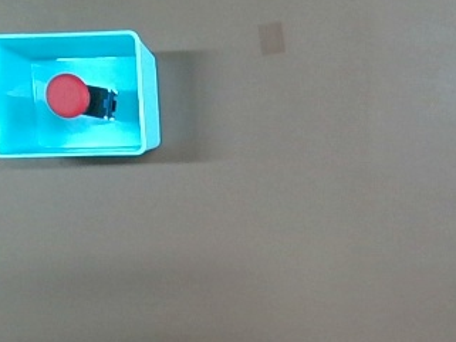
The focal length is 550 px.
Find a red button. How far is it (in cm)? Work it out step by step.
Location: (67, 92)
Endpoints: (67, 74), (67, 117)
Size in the image = 117 - 74 = 43 px
Actual size ≈ 3.7 cm
Distance = focal length * actual size / size in the image = 550 * 3.7 / 43 = 47.3 cm
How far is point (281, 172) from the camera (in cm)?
56.9
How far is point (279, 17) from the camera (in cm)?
54.3
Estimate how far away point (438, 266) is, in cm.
58.1
